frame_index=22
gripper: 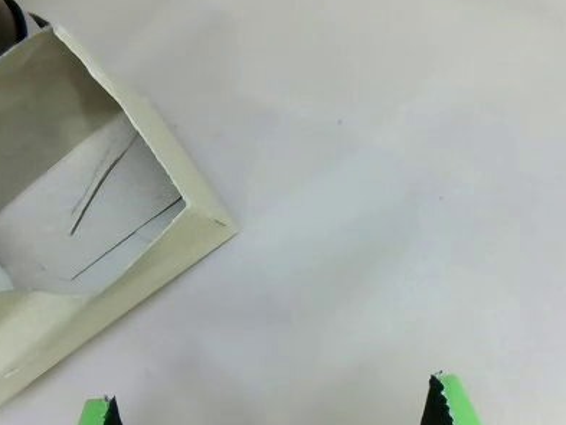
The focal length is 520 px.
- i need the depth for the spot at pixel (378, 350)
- 23.1 cm
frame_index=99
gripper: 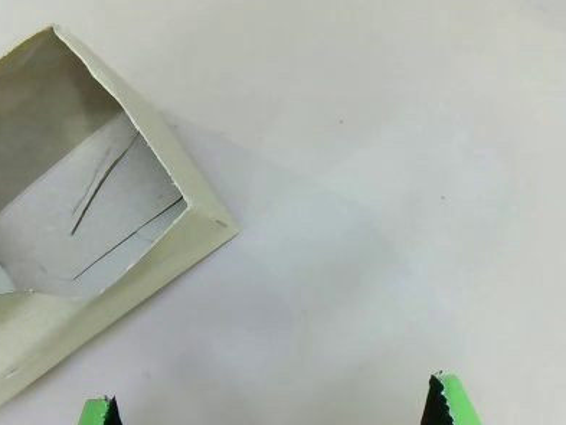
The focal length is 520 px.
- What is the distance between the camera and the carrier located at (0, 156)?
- 21.3 cm
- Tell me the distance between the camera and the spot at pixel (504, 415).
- 22.0 cm
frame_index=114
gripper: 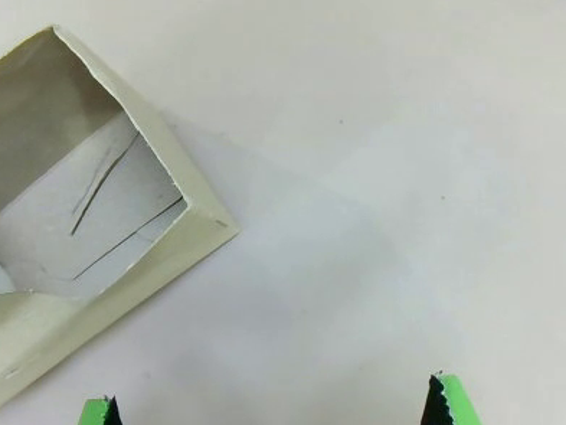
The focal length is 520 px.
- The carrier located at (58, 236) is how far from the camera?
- 25.0 cm
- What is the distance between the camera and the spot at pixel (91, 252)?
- 24.8 cm
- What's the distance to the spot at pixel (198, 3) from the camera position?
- 26.7 cm
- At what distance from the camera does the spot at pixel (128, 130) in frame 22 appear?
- 25.6 cm
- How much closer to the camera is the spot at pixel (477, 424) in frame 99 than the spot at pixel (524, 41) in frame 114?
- 14.4 cm
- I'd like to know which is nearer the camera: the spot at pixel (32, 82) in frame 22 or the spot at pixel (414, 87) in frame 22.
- the spot at pixel (32, 82) in frame 22
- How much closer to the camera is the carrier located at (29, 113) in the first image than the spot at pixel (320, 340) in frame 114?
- 3.2 cm
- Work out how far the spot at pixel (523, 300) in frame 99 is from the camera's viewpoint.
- 22.9 cm
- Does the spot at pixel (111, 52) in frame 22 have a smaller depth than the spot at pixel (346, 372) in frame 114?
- nope
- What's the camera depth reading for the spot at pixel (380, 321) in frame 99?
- 23.3 cm
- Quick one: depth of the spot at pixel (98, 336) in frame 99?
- 24.1 cm
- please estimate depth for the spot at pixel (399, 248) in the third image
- 23.8 cm
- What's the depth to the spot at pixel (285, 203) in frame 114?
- 24.5 cm
